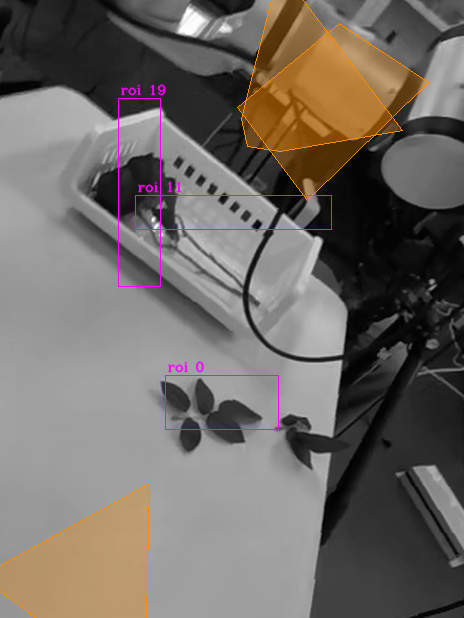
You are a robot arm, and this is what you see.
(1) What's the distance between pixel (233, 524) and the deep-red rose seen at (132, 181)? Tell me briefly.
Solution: Around 51.4 centimeters.
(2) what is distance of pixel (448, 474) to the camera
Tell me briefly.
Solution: Its depth is about 256.0 centimeters.
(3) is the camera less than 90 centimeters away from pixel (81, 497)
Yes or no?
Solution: Yes.
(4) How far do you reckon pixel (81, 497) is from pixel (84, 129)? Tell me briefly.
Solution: 76.3 centimeters
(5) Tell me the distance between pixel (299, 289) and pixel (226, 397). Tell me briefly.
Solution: They're about 19.3 centimeters apart.
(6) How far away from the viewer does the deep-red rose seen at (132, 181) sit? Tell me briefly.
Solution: 84.5 centimeters.
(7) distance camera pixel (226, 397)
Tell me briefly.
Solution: It's 73.0 centimeters away.
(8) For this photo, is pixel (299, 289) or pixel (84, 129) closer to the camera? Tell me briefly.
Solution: Closer: pixel (299, 289)
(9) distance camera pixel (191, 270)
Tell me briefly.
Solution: I'd say 89.1 centimeters.
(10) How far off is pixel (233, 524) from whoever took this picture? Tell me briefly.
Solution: 58.2 centimeters or so.
